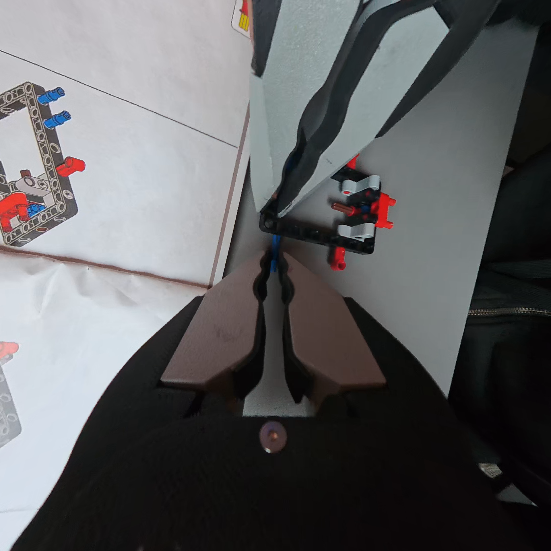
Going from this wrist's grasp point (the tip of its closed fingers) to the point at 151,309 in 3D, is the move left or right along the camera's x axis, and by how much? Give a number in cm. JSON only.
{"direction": "left", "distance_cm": 6.6}

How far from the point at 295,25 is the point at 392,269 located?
0.546 ft

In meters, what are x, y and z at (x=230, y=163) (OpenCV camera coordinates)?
(-0.027, -0.067, 0.137)

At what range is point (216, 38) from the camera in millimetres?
129

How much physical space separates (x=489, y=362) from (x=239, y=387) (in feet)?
0.963

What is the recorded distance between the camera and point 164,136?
0.124 m

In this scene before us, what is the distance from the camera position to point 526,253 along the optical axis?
0.217 meters

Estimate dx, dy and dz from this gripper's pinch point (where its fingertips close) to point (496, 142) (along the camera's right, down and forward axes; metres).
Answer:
(0.217, -0.116, 0.074)

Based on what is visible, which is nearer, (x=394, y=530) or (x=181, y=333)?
(x=394, y=530)

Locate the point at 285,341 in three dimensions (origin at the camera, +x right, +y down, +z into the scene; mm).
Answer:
(3, 22, 78)

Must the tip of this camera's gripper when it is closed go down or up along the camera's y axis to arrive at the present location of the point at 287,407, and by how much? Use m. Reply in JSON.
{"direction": "down", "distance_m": 0.110}

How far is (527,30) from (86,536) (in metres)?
0.446

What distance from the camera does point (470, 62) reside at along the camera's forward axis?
8.08 inches

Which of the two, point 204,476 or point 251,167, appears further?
point 251,167

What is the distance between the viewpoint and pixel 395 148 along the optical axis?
0.602ft

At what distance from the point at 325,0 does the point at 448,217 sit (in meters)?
0.200

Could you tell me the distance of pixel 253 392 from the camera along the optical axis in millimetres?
157

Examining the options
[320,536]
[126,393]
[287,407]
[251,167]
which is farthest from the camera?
[287,407]

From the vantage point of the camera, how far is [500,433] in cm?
22.8

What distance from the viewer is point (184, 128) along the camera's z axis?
0.127 m

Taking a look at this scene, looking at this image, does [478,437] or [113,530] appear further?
[478,437]

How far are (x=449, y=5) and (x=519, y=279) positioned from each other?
0.767ft

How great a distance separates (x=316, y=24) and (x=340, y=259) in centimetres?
11.5

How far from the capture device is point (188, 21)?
12.4cm

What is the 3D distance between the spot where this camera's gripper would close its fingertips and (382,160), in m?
0.116

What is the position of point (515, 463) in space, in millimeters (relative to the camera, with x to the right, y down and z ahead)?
(228, 179, 220)

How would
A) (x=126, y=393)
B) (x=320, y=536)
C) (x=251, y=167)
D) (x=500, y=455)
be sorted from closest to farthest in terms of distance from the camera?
1. (x=320, y=536)
2. (x=126, y=393)
3. (x=251, y=167)
4. (x=500, y=455)
